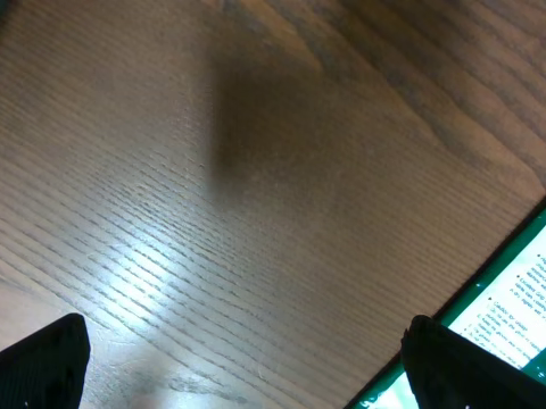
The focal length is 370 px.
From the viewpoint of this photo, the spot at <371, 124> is 202 millimetres away.
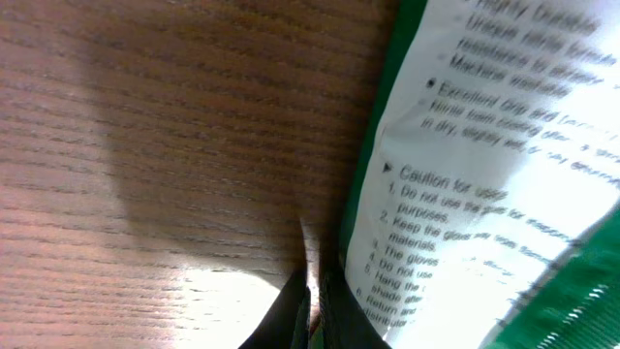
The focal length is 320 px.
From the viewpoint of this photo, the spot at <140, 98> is 66 millimetres away.
